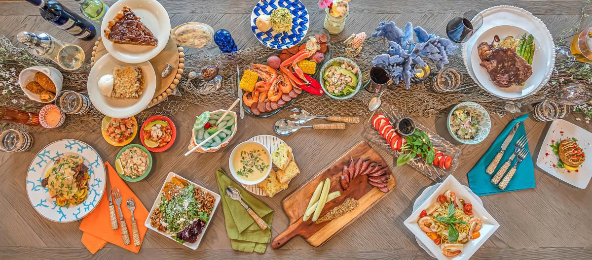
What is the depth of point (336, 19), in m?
2.152
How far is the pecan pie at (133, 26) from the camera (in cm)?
194.9
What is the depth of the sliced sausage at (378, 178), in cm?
212.5
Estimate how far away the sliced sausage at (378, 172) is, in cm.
212.3
